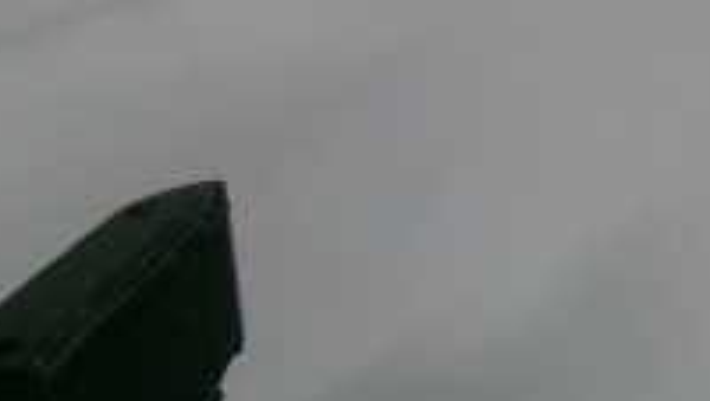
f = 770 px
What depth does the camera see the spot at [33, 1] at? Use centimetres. Roughly 19.9 cm.
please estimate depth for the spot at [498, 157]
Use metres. Roughly 0.168 m.
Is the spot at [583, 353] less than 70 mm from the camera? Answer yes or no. No.
